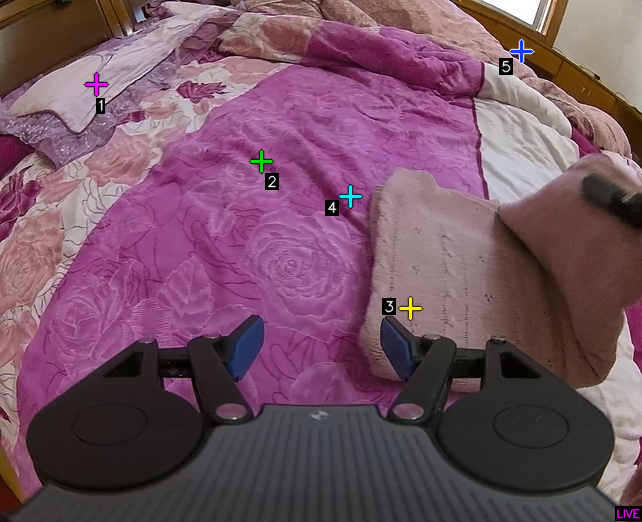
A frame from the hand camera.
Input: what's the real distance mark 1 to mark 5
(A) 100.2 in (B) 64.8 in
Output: A
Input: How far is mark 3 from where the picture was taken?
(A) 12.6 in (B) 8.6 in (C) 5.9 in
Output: B
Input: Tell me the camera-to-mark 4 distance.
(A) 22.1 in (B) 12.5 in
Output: B
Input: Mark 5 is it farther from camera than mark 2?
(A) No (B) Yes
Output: B
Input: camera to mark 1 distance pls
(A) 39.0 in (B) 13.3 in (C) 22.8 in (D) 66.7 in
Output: B
